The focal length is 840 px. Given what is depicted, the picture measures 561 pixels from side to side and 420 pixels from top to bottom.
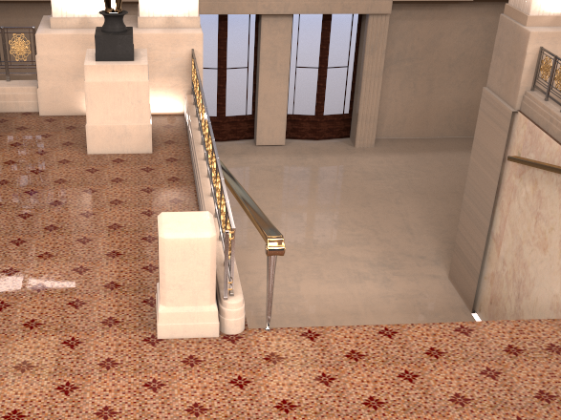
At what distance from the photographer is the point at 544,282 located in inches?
405

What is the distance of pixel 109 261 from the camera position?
6913 mm

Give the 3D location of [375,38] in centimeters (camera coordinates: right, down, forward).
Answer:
(185, -336, 1746)

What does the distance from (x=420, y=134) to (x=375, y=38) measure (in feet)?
8.71

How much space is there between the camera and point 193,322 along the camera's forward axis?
588 cm

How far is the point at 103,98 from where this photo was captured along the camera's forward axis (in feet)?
29.2

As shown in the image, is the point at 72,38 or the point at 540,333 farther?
the point at 72,38

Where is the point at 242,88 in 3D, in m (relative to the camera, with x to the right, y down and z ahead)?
(-0.81, -2.51, 17.93)

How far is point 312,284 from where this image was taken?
12.8m

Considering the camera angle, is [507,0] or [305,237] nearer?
[305,237]

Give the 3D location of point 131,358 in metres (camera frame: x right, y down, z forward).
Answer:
(-1.02, 1.01, 5.65)

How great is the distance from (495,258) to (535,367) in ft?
19.6

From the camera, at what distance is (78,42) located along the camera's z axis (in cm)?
994

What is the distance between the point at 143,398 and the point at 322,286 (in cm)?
769

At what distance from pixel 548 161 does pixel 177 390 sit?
253 inches

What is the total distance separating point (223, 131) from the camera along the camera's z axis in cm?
1816

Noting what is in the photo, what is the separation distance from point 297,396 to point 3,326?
2.22 metres

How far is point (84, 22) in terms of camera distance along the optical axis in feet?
33.2

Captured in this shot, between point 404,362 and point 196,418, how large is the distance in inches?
61.4

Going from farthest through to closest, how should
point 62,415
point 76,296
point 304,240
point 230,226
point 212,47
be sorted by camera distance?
point 212,47 > point 304,240 > point 76,296 > point 230,226 > point 62,415

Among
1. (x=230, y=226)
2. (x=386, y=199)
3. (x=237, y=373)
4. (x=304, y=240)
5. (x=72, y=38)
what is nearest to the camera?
(x=237, y=373)

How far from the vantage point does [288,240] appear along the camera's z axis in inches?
558

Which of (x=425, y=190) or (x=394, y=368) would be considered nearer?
(x=394, y=368)
